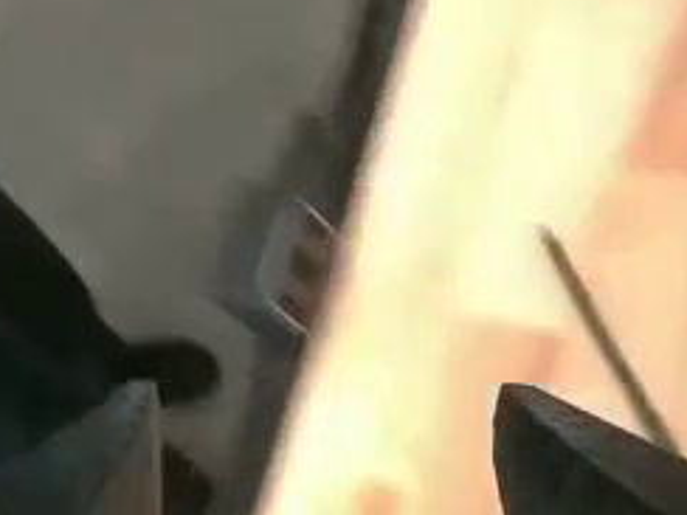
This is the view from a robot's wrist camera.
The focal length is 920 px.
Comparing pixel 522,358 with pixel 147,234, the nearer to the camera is pixel 522,358.
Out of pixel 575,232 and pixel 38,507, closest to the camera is pixel 38,507.
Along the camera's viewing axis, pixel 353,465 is 355 millimeters out.
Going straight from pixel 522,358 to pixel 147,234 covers 1169 millimeters.
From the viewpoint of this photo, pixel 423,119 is 401 millimeters away.
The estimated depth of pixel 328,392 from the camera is 368 millimeters.
